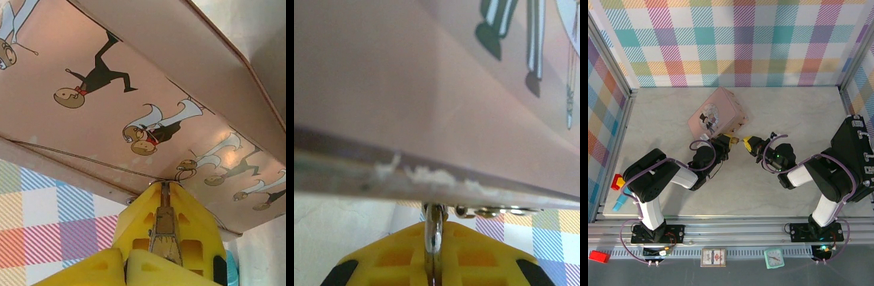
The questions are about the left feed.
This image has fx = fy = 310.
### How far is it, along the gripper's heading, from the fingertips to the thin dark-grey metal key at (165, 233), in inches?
~1.1 inches

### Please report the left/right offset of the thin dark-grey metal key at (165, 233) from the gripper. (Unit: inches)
0.6 inches right

